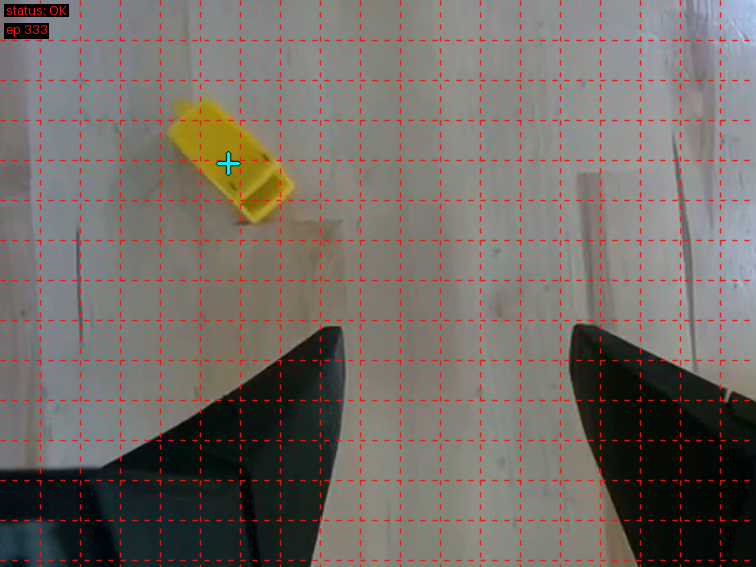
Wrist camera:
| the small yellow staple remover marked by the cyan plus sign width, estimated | 0.018 meters. |
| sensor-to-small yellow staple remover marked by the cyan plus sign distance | 0.153 meters. |
